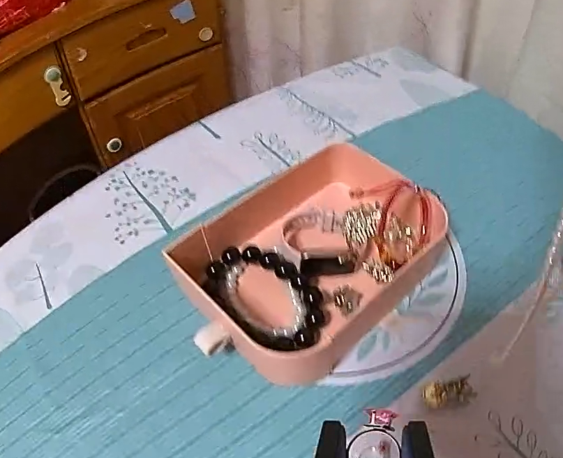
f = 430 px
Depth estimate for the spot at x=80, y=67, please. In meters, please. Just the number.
0.76

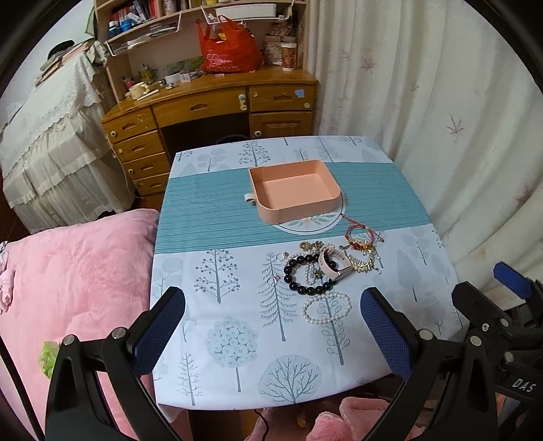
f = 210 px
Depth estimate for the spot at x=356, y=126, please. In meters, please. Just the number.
0.70

